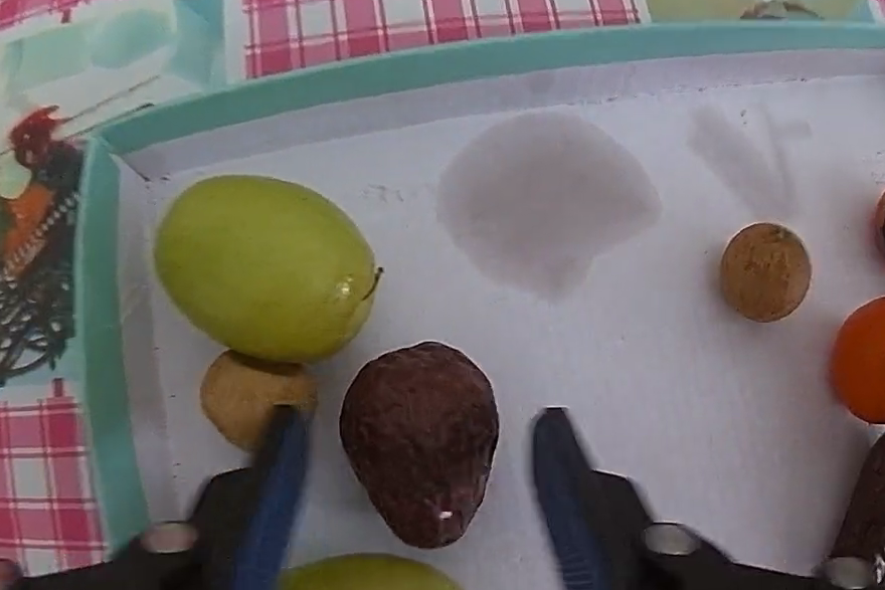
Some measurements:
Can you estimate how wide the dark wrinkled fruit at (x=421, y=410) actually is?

It measures about 32 mm.

